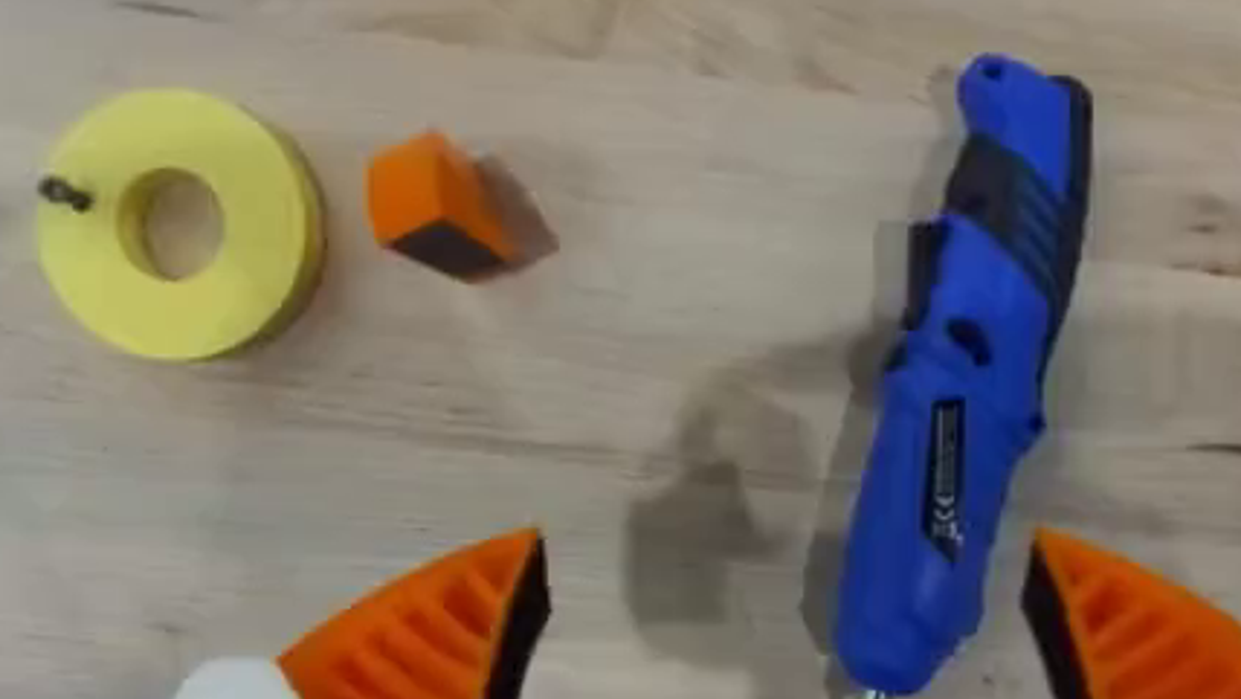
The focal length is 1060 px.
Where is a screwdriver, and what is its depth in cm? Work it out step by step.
Location: (964, 390)
Endpoints: (899, 694), (1032, 68)
Size in pixels = √((1032 − 899)² + (694 − 68)²) = 640 px
True size ≈ 20.0 cm
Depth = focal length × true size / size in pixels = 1060 × 20.0 / 640 = 33.1 cm
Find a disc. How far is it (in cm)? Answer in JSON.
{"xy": [172, 227], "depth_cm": 36.1}
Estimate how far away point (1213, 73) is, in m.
0.362
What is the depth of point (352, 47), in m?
0.360
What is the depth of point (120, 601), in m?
0.374
